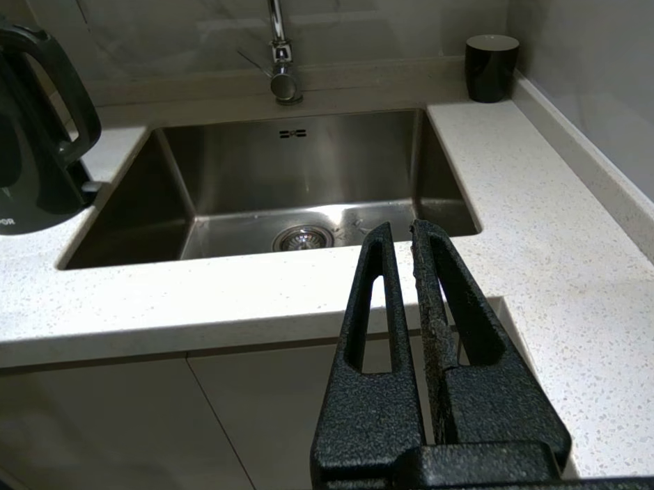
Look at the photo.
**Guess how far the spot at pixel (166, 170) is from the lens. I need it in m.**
0.821 meters.

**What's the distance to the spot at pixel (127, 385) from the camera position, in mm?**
520 millimeters.

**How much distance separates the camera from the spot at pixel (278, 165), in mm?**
832 millimeters.

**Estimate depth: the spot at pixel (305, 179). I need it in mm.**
851 millimeters.

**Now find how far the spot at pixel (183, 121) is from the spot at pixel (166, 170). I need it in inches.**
3.6 inches.

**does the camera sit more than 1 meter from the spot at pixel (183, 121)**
No.

